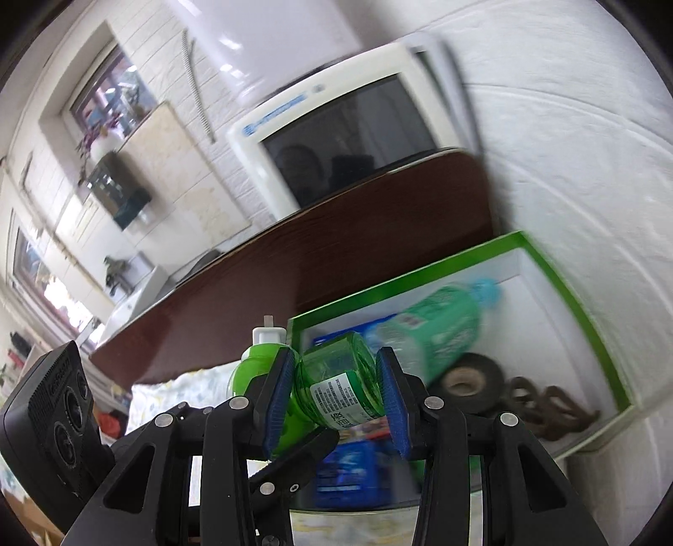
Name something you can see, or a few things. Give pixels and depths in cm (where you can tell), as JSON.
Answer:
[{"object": "black tape roll", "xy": [467, 382], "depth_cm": 18.2}, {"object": "green-rimmed open box", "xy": [589, 324]}, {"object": "brown cord", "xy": [543, 408]}, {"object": "green refill bottle", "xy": [337, 387], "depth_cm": 10.2}, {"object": "green plastic bottle", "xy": [442, 332], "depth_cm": 18.1}]

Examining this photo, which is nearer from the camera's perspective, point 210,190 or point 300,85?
point 300,85

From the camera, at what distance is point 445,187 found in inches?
7.90

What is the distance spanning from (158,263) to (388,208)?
3.064 feet

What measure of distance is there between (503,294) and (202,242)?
85.2 cm

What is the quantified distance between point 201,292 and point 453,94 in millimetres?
337

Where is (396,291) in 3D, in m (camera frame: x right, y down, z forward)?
(0.063, 0.004, 0.259)

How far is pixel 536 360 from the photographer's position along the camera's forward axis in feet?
0.599

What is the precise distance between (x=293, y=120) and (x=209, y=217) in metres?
0.639

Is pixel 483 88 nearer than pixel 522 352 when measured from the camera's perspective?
Yes

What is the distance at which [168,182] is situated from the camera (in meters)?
0.629

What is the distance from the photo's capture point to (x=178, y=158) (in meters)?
0.589

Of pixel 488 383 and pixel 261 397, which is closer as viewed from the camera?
pixel 261 397

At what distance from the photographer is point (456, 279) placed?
0.250 m

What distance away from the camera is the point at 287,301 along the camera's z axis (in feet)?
0.920

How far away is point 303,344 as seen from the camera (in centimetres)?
27.7

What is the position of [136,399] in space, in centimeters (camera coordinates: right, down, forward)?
(-48.7, 27.4, 45.1)

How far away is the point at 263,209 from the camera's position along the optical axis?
742mm
